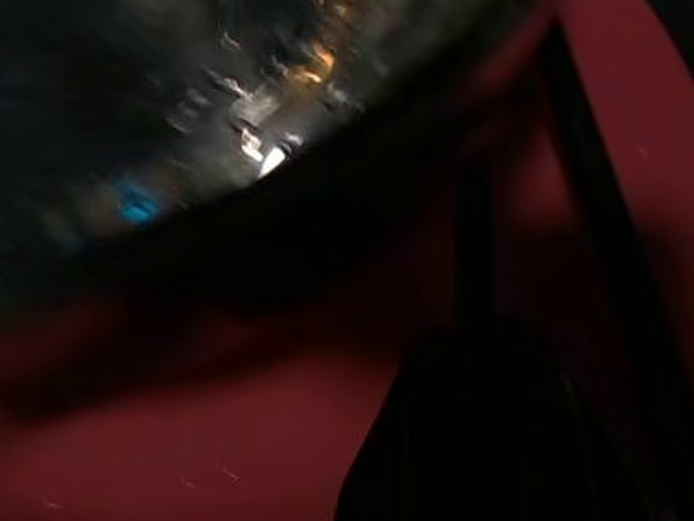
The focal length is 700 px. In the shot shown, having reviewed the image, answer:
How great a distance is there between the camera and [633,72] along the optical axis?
0.14m

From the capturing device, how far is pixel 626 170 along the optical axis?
0.14 metres

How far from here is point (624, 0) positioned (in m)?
0.15

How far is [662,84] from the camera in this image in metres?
0.14

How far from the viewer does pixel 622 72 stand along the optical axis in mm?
145

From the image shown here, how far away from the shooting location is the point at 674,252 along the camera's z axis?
0.424 ft
